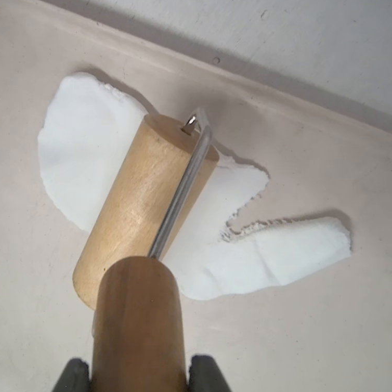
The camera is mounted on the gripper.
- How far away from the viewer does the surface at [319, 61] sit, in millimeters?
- 190 mm
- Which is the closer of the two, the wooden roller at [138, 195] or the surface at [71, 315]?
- the wooden roller at [138, 195]
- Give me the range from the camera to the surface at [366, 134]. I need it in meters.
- 0.198 m
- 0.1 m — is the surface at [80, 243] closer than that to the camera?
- no
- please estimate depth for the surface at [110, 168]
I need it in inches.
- 8.0 in
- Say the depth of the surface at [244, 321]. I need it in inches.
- 8.9 in
